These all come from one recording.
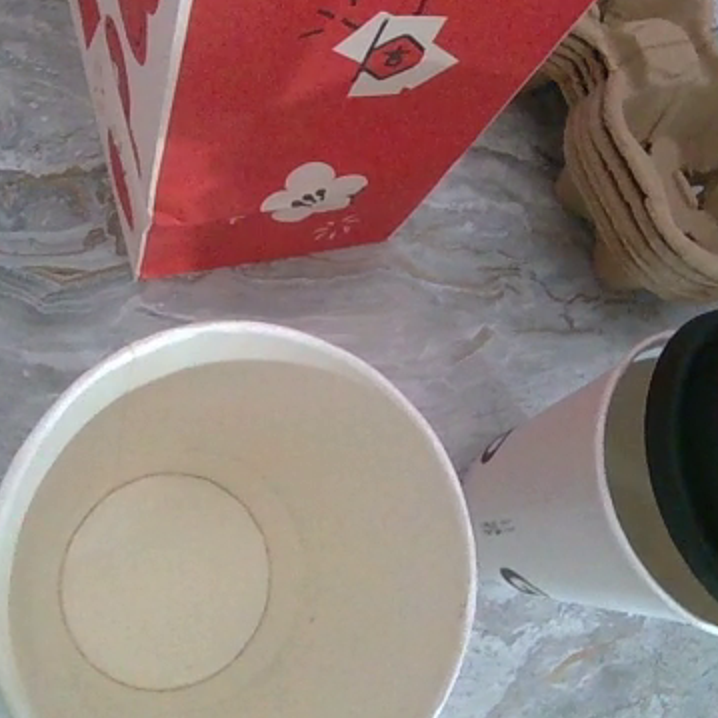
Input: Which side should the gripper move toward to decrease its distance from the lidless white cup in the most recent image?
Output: left
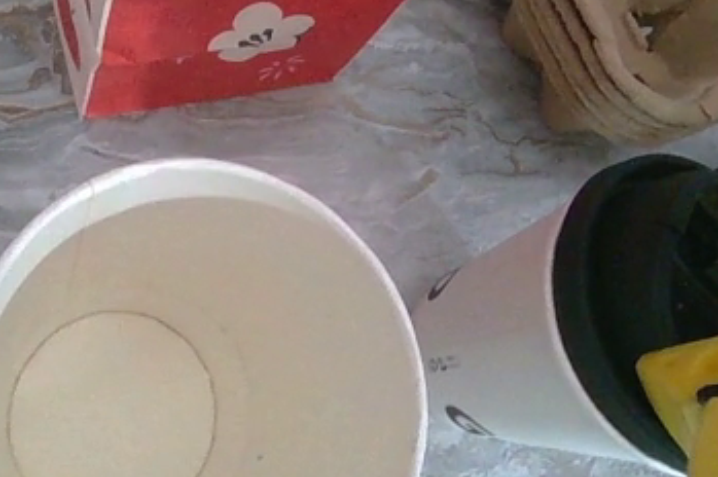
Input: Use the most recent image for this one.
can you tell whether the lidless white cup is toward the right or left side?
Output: left
